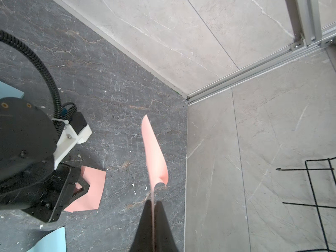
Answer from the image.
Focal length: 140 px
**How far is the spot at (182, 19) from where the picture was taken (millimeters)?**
412 mm

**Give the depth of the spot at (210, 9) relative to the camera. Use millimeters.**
393 mm

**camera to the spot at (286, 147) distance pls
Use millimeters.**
441 mm

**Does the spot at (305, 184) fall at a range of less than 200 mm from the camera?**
no

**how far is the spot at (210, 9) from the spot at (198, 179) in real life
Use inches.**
21 in

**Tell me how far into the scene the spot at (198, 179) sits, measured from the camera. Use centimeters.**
60 cm

